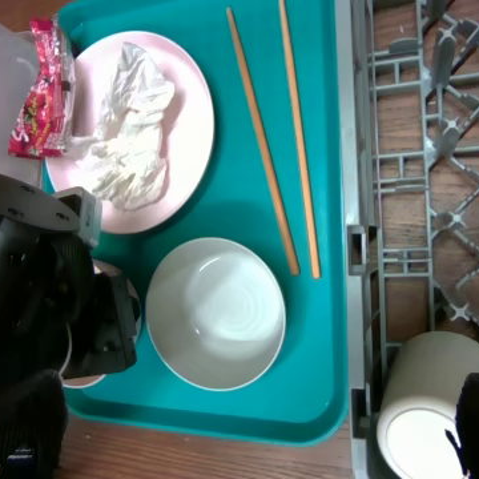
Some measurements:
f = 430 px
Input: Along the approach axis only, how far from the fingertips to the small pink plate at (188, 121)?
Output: I'd say 32 cm.
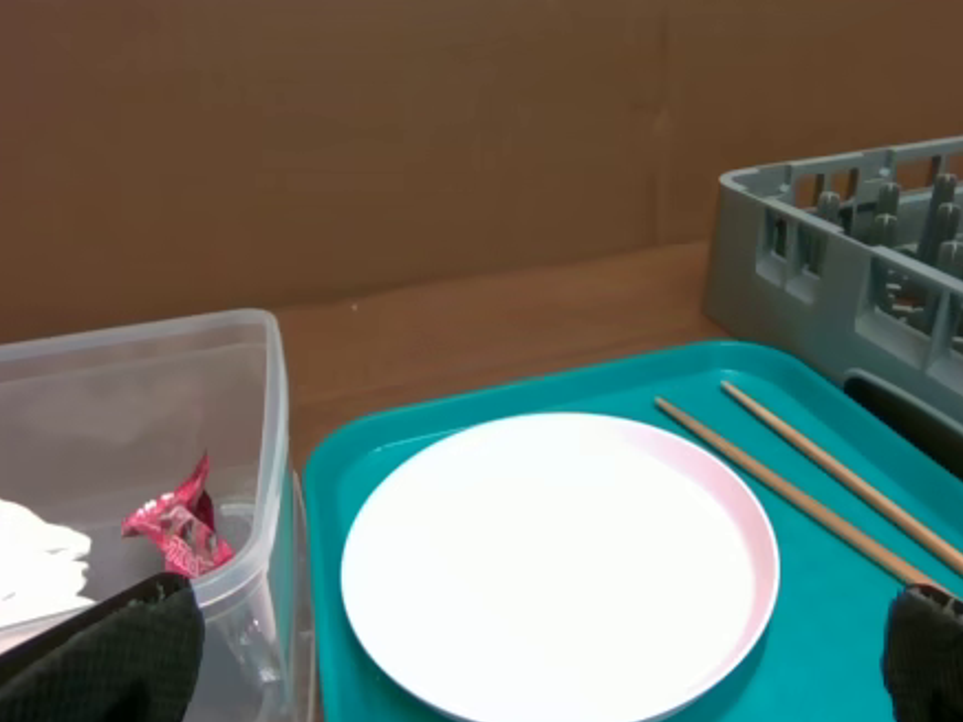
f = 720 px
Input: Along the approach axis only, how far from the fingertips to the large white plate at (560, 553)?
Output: I'd say 18 cm.
